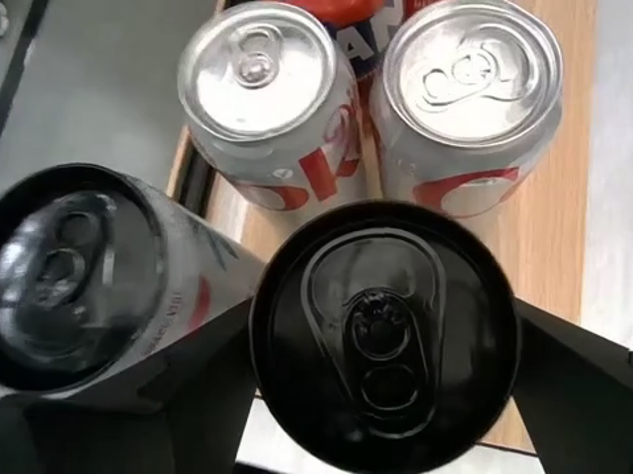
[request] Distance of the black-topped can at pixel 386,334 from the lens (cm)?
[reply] 8.7 centimeters or so.
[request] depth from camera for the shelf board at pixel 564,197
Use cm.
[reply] 23.1 centimeters.
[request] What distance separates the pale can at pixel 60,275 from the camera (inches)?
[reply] Approximately 3.9 inches.
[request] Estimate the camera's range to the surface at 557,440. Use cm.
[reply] 7.6 centimeters from the camera.
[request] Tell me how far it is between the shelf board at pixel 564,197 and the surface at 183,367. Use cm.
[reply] My estimate is 23.2 centimeters.
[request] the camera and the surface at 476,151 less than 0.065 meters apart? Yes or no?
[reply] no
